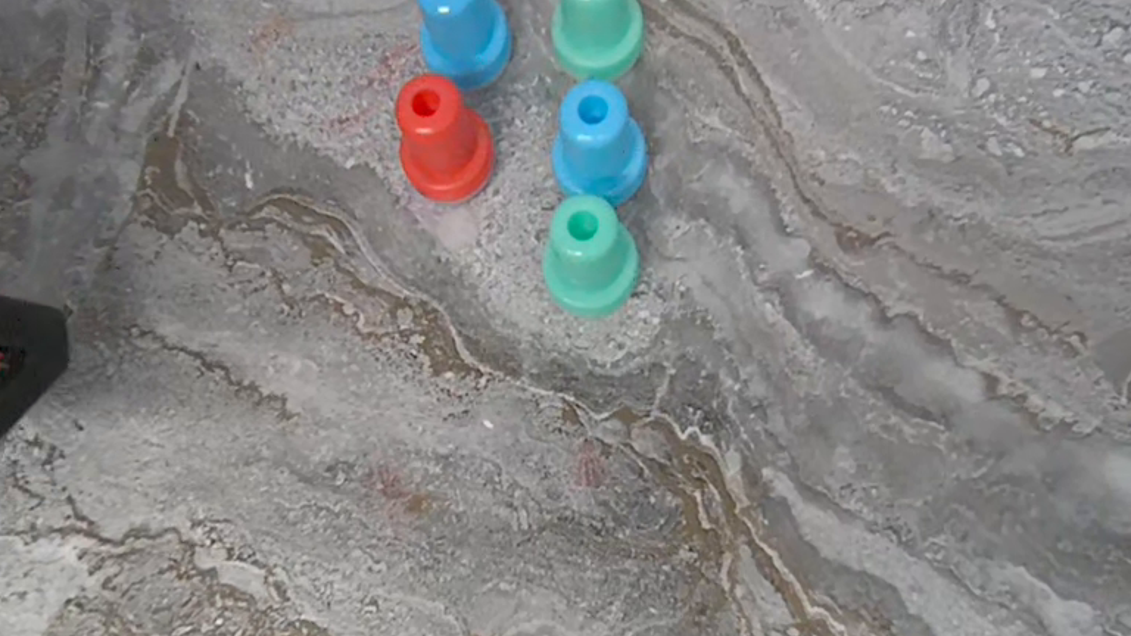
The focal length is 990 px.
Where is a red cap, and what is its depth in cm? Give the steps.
Location: (441, 131)
Edges: (439, 77), (452, 202)
Span in pixels = sqrt((452 - 439)^2 + (202 - 77)^2) = 126 px
Actual span ≈ 3.2 cm
Distance = focal length * actual span / span in pixels = 990 * 3.2 / 126 = 25.1 cm
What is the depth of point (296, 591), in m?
0.273
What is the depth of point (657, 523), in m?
0.265
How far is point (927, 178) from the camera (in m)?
0.274
